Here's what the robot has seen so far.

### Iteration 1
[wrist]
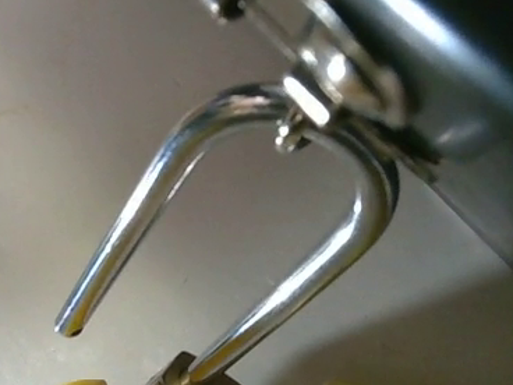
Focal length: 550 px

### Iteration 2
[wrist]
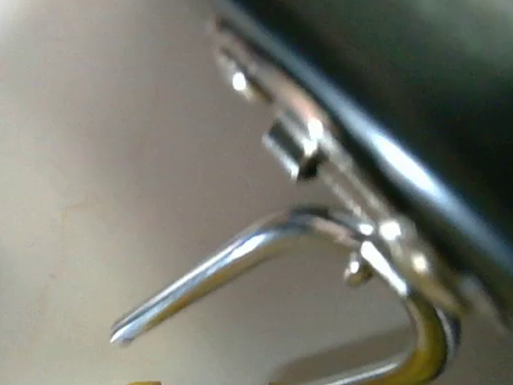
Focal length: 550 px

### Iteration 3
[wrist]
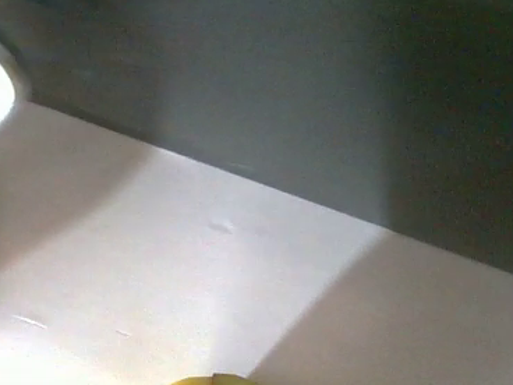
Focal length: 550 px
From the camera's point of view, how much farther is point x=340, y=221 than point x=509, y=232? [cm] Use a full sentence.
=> Point x=340, y=221 sits deeper in the scene than point x=509, y=232, by 2 centimeters.
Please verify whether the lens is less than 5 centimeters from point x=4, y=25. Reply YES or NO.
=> NO
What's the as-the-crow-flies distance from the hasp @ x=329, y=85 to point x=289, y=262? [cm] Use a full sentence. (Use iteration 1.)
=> The straight-line distance between the hasp @ x=329, y=85 and point x=289, y=262 is 6 centimeters.
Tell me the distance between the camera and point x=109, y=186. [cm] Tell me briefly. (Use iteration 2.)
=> From the lens, point x=109, y=186 is about 14 centimeters away.
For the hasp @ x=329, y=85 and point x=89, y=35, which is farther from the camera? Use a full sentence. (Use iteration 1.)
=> Looking at the hasp @ x=329, y=85 and point x=89, y=35, the one further back is point x=89, y=35.
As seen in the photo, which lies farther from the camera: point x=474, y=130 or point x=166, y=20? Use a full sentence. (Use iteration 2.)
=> Comparing point x=474, y=130 with point x=166, y=20, the object at greater depth is point x=166, y=20.
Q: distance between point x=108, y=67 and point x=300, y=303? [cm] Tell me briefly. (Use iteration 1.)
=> The Euclidean distance from point x=108, y=67 to point x=300, y=303 measures 8 centimeters.
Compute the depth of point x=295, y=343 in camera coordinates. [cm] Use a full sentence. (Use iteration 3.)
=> Seen from the camera, point x=295, y=343 lies at a depth of 10 centimeters.
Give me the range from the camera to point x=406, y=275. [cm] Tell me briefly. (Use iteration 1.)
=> The z-distance from the camera to point x=406, y=275 is 10 centimeters.
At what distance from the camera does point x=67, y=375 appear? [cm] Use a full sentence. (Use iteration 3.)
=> Seen from the camera, point x=67, y=375 lies at a depth of 11 centimeters.
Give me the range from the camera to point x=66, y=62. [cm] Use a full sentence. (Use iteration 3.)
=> Seen from the camera, point x=66, y=62 lies at a depth of 9 centimeters.
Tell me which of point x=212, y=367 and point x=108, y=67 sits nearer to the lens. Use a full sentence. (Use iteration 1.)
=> For point x=212, y=367 versus point x=108, y=67, closer to the camera is point x=212, y=367.
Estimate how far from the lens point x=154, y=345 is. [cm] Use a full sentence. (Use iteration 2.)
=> The distance from the camera to point x=154, y=345 comes out to 12 centimeters.
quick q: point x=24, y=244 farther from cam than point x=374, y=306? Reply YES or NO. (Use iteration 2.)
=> YES
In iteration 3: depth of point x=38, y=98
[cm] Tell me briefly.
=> The range from the camera to point x=38, y=98 is 12 centimeters.
